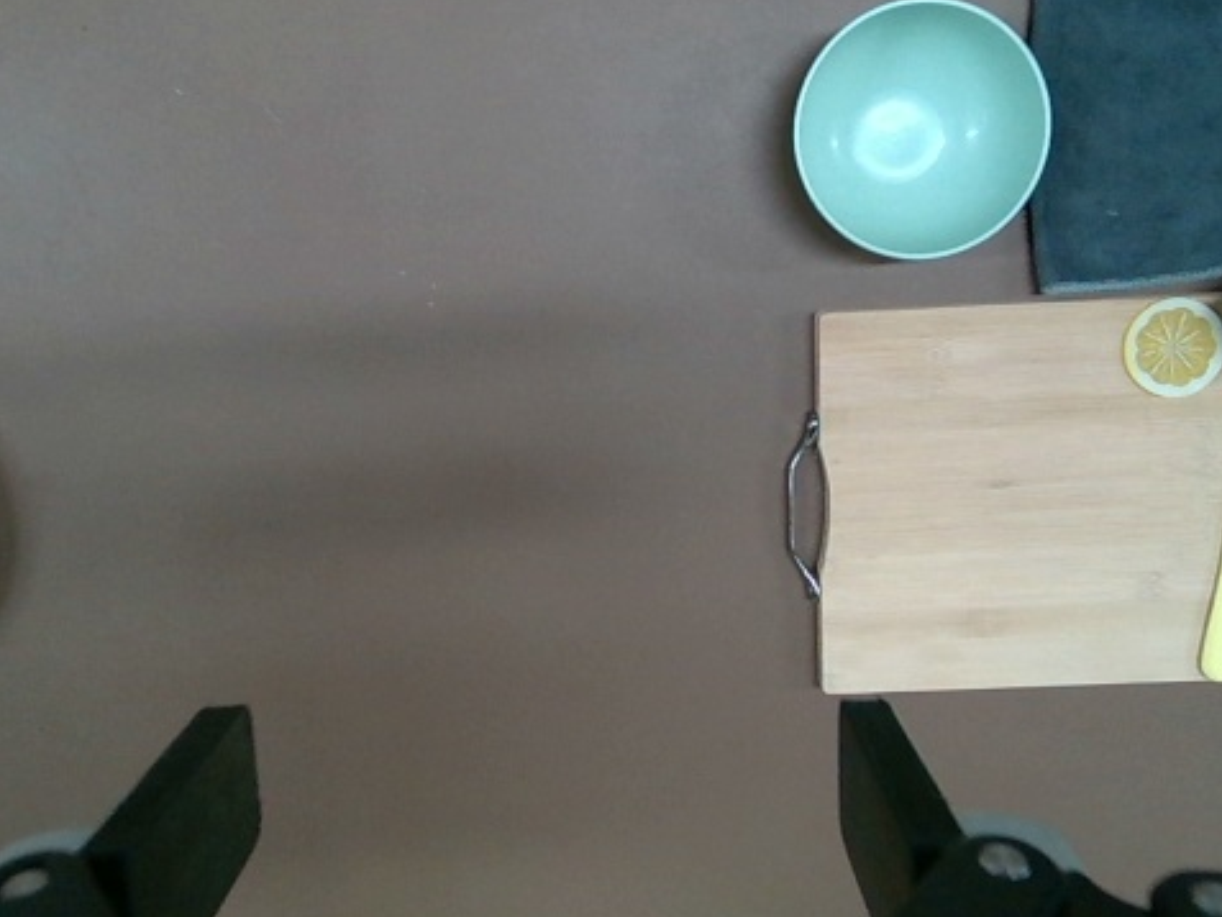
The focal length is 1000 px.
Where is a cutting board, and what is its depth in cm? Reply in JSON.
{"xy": [1020, 511], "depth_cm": 58.7}
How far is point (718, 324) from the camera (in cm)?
58.3
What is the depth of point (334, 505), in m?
0.604
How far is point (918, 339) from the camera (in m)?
0.571
